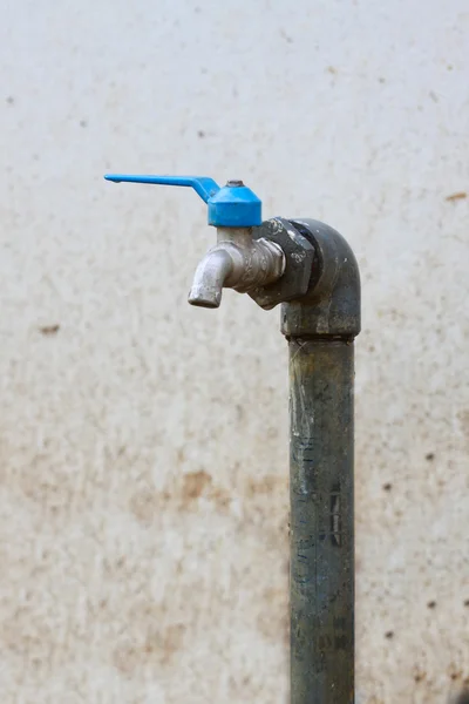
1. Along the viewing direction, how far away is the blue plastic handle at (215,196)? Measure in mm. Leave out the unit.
786
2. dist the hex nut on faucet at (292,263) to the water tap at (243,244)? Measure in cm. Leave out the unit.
3.3
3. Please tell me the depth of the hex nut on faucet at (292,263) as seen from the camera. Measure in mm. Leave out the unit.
798
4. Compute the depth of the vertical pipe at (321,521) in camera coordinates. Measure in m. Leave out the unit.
0.830
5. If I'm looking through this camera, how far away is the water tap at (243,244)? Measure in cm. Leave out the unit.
77.9
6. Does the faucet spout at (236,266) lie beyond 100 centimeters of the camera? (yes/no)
no
